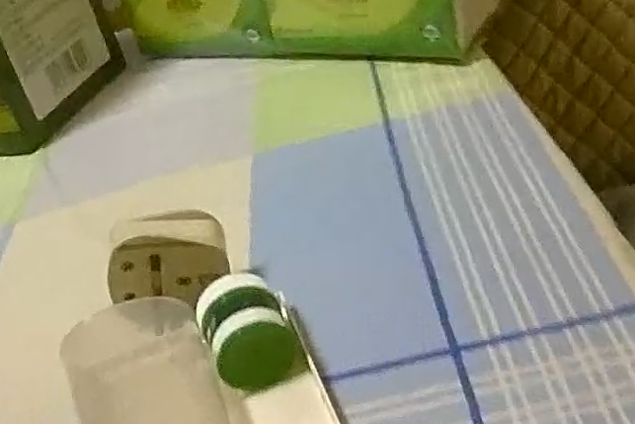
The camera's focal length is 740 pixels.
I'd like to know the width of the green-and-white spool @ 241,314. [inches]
1.1 inches.

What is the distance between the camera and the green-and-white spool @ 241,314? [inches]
10.2 inches.

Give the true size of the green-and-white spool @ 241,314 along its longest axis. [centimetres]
4.3 centimetres.

